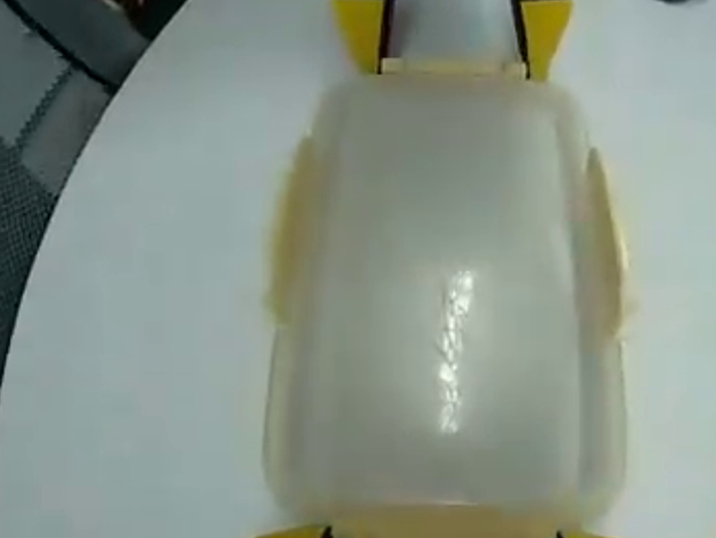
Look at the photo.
[request] Is the point at column 416, row 342 nearer the camera than the point at column 412, row 129, or is it the reverse?
[reply] the point at column 416, row 342
[request] Who's closer to the camera, the point at column 588, row 435 or the point at column 181, row 243?
[reply] the point at column 588, row 435
[request] Which is closer to where the photo was taken from, the point at column 412, row 81 or the point at column 114, row 104?
[reply] the point at column 412, row 81
[request] Measure the straight-line distance from the point at column 416, row 342 to the point at column 412, row 129.
[reply] about 91 millimeters
[request] Could you check if the point at column 541, row 290 is closer to the camera than 270 millimeters? Reply YES or NO.
[reply] YES
[request] What is the true 3D distance from the point at column 588, row 435 to the point at column 412, row 81?
[reply] about 164 millimeters
